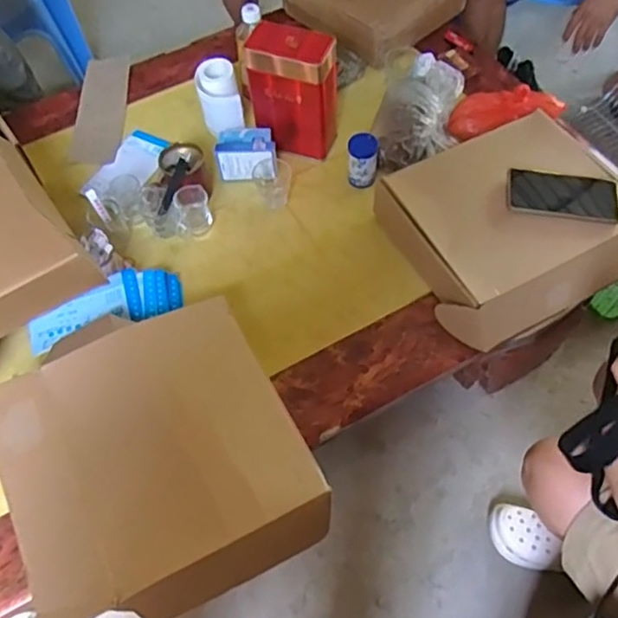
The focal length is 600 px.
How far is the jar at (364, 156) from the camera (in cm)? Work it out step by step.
Opposite edges: (363, 131), (363, 188)
Physical size ~ 9.7 cm
Size in the image = 188 - 131 = 57 px
Distance = focal length * physical size / size in the image = 600 * 9.7 / 57 = 102.1 cm
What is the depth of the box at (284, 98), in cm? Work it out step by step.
Opposite edges: (289, 24), (289, 152)
Physical size ~ 21.7 cm
Size in the image = 152 - 24 = 128 px
Distance = focal length * physical size / size in the image = 600 * 21.7 / 128 = 101.7 cm
